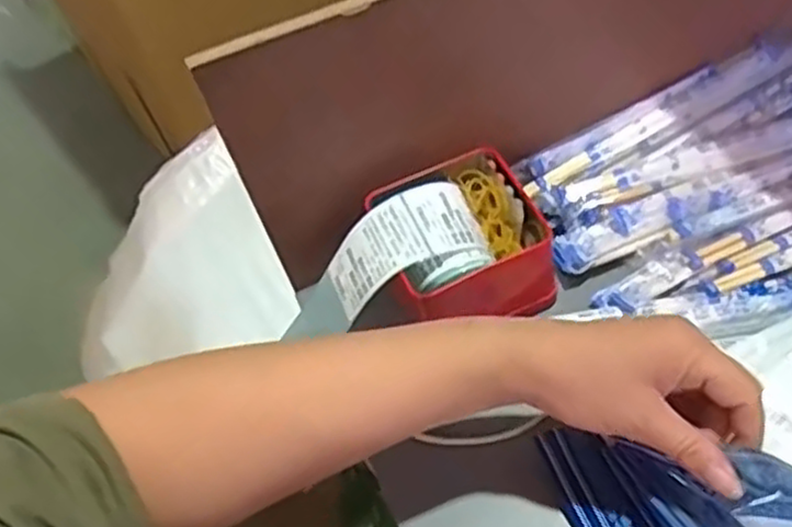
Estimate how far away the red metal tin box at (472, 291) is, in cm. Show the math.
Endpoints: (368, 304), (555, 302)
True size ≈ 12.0 cm
Size in the image = √((555 − 368)² + (304 − 302)²) = 187 px
Focal length ≈ 770 px
Depth = focal length × true size / size in the image = 770 × 12.0 / 187 = 49.4 cm
